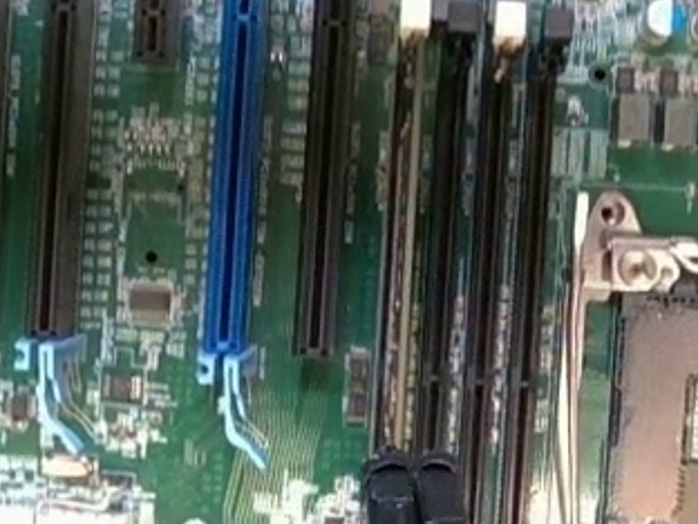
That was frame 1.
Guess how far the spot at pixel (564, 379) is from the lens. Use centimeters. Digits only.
20.5

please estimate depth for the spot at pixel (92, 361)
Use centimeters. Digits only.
20.8

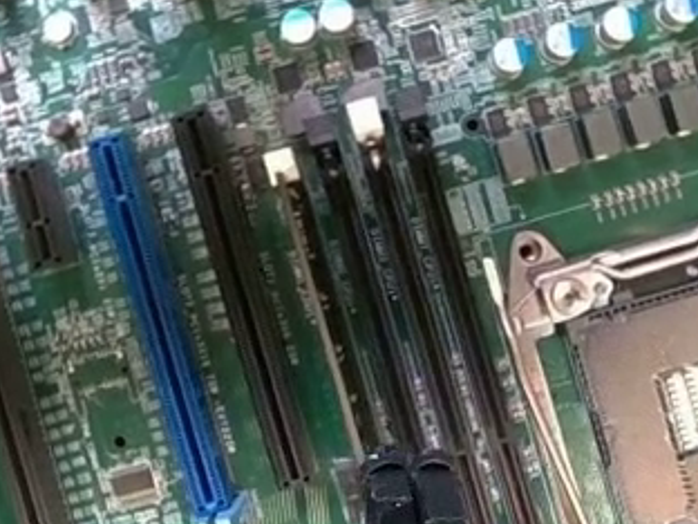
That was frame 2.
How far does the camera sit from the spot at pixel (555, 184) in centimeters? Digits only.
20.9

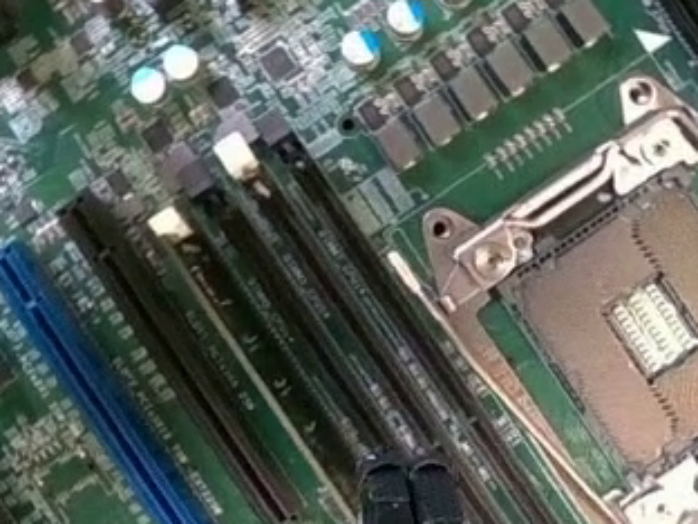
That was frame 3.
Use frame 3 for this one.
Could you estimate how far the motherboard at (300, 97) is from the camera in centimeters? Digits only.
20.7

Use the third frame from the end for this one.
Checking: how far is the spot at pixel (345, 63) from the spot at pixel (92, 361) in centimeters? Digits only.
9.1

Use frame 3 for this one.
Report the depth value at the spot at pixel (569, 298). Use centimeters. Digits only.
20.5

